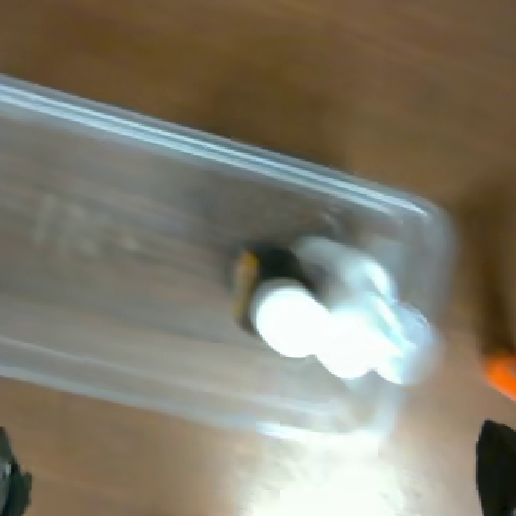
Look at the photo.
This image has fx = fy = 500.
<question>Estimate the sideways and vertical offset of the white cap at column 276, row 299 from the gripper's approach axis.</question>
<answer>To line the gripper up with the white cap at column 276, row 299 in its own frame, it should move 2.1 cm to the right and 3.0 cm down.</answer>
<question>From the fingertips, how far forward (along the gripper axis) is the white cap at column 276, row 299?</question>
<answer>Something like 12.3 cm.</answer>
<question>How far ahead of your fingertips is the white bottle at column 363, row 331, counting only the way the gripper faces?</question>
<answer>12.2 cm along the approach axis.</answer>
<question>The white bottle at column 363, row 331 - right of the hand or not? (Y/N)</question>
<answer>Y.</answer>
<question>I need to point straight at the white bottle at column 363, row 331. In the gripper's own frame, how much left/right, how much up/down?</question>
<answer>It's 6.1 cm to the right and 4.5 cm down.</answer>
